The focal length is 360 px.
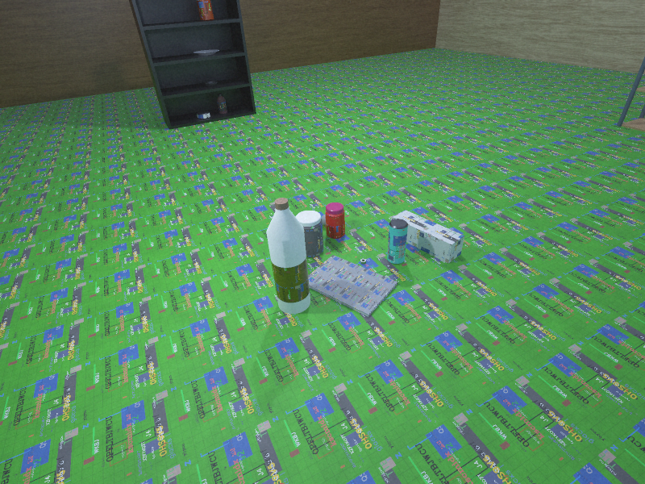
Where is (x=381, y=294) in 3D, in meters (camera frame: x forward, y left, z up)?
(0.982, -0.160, -0.143)

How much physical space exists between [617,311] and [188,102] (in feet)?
8.701

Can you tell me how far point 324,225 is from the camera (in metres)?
1.291

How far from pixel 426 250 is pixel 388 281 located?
201 millimetres

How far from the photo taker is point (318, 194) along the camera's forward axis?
1506 mm

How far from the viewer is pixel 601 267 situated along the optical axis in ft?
3.422

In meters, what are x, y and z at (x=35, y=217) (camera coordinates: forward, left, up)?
(1.468, 1.158, 0.099)

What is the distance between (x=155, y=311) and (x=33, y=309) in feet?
1.174

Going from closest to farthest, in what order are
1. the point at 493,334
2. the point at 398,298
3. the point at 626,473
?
the point at 626,473, the point at 493,334, the point at 398,298

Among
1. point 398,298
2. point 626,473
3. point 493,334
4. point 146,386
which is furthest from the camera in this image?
point 398,298

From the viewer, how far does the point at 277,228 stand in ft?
2.692

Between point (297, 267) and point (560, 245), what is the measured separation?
849 mm

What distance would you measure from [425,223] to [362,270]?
26.4 centimetres

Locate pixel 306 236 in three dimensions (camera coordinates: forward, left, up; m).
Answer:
(1.102, 0.048, 0.016)

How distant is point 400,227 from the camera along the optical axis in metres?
1.025

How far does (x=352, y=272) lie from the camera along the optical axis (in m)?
1.066

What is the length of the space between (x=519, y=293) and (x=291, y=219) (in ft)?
2.117

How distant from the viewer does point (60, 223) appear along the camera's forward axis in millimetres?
1414

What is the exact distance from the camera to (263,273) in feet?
3.608

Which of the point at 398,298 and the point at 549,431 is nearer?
the point at 549,431

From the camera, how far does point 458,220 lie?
50.69 inches

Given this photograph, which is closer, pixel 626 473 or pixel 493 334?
pixel 626 473
